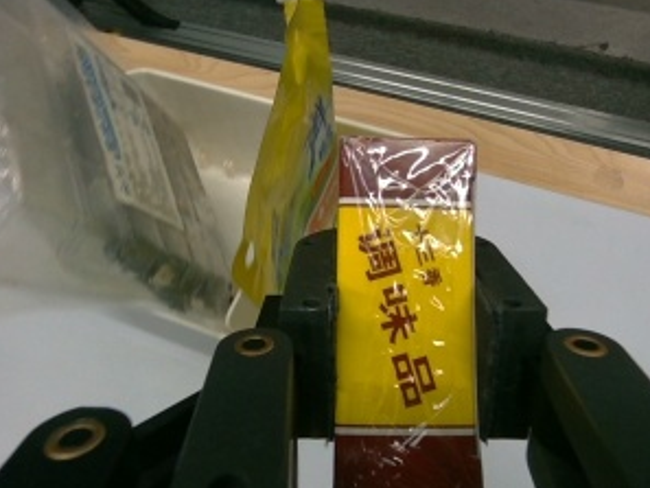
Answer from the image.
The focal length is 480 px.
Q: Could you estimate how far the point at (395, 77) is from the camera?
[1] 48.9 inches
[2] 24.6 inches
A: 1
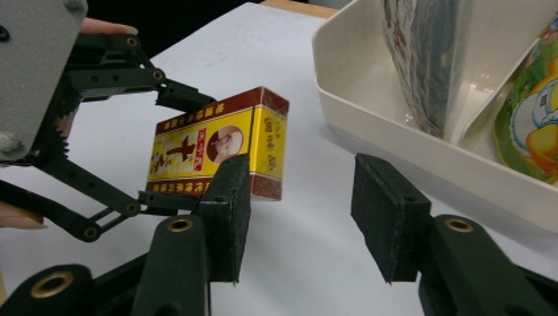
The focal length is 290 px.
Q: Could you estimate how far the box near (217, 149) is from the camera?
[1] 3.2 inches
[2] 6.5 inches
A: 2
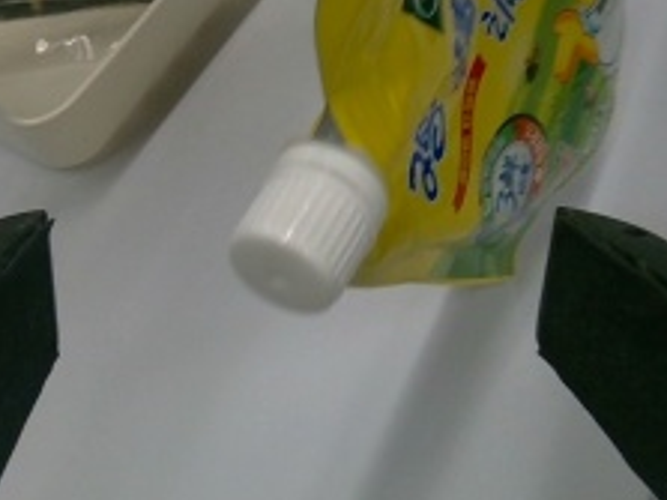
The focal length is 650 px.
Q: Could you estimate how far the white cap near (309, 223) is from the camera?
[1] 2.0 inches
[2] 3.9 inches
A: 2
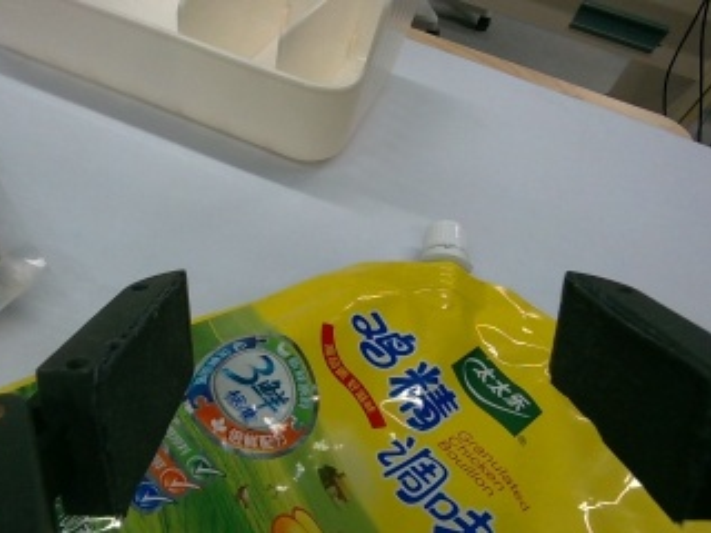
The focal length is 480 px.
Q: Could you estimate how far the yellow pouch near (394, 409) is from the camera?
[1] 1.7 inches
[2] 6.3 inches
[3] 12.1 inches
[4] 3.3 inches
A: 2
